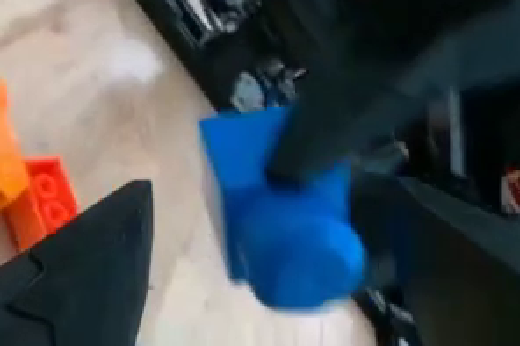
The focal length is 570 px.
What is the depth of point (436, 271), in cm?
8.5
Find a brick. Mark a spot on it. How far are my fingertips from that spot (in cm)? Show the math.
Where the fingertips would meet: pixel (269, 200), depth ≈ 10.9 cm
Brick: pixel (276, 215), depth ≈ 12.7 cm
Forward = object depth − fingertip depth = 12.7 − 10.9 = 1.8 cm
Right of the fingertips ≈ 0.3 cm
Down from the fingertips ≈ 0.6 cm
Total distance = √(forward² + right² + down²) = √(1.8² + 0.3² + 0.6²) = 1.9 cm
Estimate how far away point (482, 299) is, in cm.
7.4
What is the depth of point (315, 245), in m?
0.12
